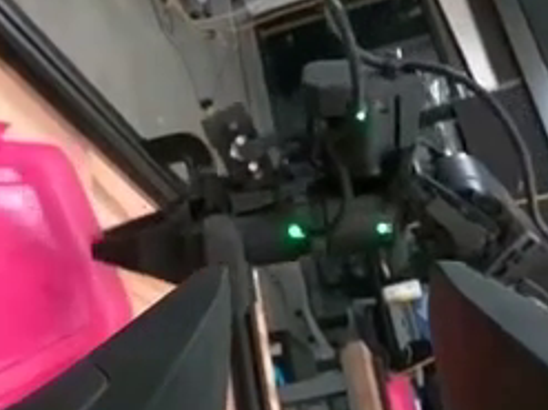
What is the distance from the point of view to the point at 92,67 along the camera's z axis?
2871 millimetres

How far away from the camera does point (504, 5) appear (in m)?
4.722

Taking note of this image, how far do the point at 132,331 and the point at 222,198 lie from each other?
0.397m

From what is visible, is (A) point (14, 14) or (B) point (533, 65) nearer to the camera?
(A) point (14, 14)

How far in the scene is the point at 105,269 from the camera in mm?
481

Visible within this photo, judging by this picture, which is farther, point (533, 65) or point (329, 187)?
point (533, 65)

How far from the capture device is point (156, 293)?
2.042 feet

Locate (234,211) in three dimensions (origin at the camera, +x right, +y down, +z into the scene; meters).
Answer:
(-0.027, 0.004, 0.471)

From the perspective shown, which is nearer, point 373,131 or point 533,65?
point 373,131

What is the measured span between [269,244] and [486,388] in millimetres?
382

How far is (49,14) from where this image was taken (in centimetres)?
261.6

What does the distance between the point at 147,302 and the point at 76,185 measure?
0.509 ft

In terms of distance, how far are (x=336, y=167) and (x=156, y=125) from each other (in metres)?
3.078

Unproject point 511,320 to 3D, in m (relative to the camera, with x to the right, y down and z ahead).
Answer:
(0.027, 0.013, 0.084)

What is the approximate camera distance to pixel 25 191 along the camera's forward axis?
43.9 cm

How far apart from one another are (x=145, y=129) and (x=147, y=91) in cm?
26.6

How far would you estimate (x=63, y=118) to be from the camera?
530 mm

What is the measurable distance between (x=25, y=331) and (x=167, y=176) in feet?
1.061

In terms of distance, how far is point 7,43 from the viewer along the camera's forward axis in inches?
17.95

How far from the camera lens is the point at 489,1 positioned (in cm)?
475.0

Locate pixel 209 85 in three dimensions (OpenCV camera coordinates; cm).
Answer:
(-42.9, -79.3, 471.4)

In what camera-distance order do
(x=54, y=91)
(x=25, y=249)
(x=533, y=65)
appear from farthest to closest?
(x=533, y=65)
(x=54, y=91)
(x=25, y=249)

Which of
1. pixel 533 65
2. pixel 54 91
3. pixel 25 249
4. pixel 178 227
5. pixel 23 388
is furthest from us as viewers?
pixel 533 65
